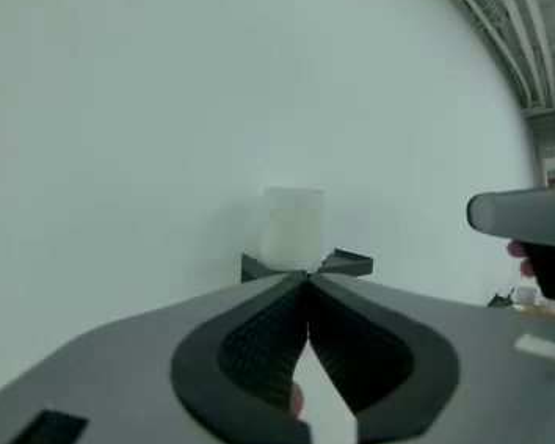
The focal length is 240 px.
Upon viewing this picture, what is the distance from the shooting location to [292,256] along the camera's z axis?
313mm

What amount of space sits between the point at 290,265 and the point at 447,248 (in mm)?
699

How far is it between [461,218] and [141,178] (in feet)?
3.352

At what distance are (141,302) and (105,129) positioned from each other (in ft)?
0.756

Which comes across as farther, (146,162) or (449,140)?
(449,140)

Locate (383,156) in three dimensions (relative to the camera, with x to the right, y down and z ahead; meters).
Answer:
(0.256, -0.151, 0.521)

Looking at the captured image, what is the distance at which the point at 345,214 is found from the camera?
0.467 meters

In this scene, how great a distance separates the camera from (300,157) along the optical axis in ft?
1.324

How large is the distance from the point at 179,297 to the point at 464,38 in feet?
6.104

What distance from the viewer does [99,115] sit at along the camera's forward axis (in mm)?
252

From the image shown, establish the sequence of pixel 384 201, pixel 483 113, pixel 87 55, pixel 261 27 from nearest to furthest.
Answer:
1. pixel 87 55
2. pixel 261 27
3. pixel 384 201
4. pixel 483 113

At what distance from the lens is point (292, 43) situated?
1.220 feet

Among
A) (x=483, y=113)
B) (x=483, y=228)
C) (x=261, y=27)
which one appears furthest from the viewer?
(x=483, y=113)

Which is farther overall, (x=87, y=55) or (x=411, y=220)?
(x=411, y=220)

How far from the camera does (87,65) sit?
9.02 inches

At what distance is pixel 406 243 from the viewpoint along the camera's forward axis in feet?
1.931

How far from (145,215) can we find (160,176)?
5.6 centimetres

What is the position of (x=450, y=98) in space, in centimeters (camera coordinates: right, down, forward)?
(72.5, -47.8, 74.0)

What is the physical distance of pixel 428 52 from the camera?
0.654 meters

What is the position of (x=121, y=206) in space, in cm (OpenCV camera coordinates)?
(-20.1, -1.1, 28.2)

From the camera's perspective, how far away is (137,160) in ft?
0.932

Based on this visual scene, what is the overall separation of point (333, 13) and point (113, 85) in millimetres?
512

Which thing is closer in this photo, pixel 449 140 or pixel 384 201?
pixel 384 201
